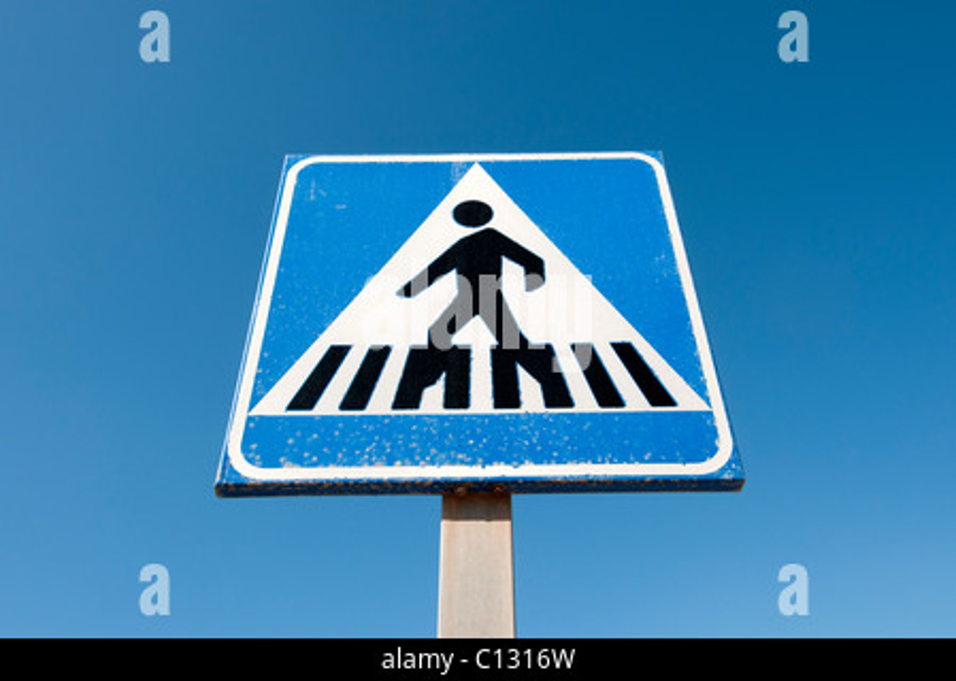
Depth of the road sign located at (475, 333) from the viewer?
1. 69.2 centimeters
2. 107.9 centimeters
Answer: 2. 107.9 centimeters
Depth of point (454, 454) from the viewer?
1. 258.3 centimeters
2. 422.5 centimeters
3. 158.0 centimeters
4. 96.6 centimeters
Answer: 4. 96.6 centimeters
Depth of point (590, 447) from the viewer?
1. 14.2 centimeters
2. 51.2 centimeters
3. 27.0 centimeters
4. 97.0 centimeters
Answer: 4. 97.0 centimeters
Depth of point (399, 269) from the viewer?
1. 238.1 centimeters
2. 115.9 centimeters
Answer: 2. 115.9 centimeters
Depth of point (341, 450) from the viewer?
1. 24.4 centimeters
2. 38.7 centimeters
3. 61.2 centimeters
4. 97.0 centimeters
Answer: 4. 97.0 centimeters
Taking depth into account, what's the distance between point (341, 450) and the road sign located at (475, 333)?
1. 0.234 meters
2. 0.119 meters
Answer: 1. 0.234 meters
